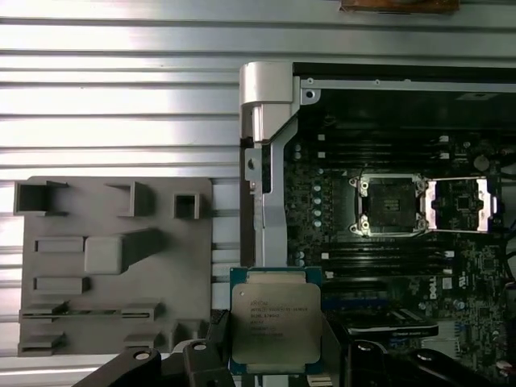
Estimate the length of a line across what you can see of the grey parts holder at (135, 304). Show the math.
Physical size ≈ 21.8 cm
Edge pixels: (23, 266), (210, 266)
Size in the image = 210 − 23 = 187 px
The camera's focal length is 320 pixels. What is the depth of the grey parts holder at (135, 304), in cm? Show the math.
Depth = focal length × physical size ÷ size in the image = 320 × 21.8 ÷ 187 = 37.3 cm
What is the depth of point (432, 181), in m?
0.378
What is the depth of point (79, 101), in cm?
38.7
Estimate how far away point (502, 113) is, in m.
0.319
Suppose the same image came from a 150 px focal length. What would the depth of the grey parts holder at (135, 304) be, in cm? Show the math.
Depth = focal length × physical size ÷ size in the image = 150 × 21.8 ÷ 187 = 17.5 cm
